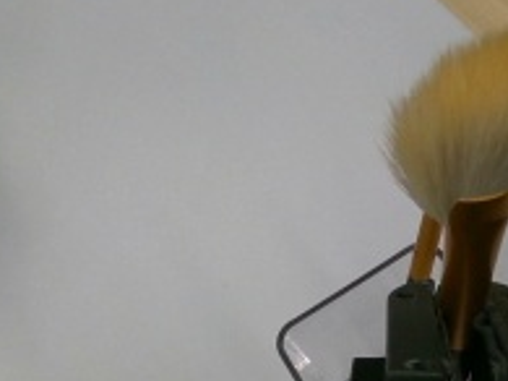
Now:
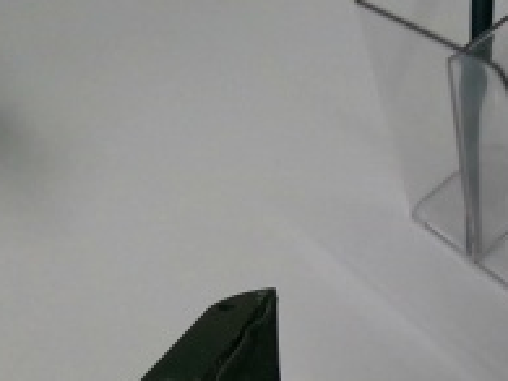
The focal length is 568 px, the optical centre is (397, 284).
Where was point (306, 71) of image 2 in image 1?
[270, 167]
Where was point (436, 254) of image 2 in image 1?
out of view
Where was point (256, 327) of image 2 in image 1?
on the gripper
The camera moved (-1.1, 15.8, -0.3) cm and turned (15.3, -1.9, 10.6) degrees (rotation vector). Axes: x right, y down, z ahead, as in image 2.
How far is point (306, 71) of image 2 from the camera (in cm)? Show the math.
Same point in image 1: (270, 167)
Lens distortion: small
With the camera's turn undone = (270, 167) rotated by (-15.3, 1.9, -10.6) degrees = (286, 343)
Parallax in y = 343 − 71 = 272 px
Pixels from centre = 343 − 284 = 59 px
Depth = (focal length × move down − pixels from centre × move ahead) / parallax = (568 × 15.8 − 59 × (-0.3)) / 272 = (8974.4 − (-17.7)) / 272 = 8992.1 / 272 = 33.1 cm
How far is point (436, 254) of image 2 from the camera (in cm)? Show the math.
Same point in image 1: out of view, so can't triangulate
Estimated depth ≈ 24.0 cm
